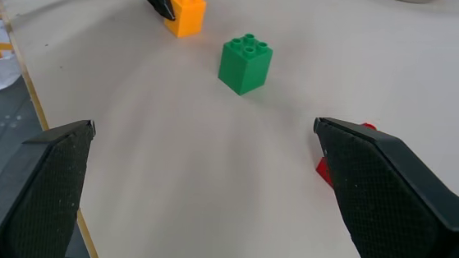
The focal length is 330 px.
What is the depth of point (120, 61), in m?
0.315
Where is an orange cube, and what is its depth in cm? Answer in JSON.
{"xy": [185, 10], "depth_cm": 33.6}
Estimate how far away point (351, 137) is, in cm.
8.3
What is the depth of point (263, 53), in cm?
27.8
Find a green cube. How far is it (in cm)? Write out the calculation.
Location: (246, 63)
Endpoints: (236, 92), (252, 34)
Apparent size = √((252 − 236)² + (92 − 34)²) = 60 px
Physical size ≈ 5.3 cm
Depth = focal length × physical size ÷ apparent size = 330 × 5.3 ÷ 60 = 29.1 cm
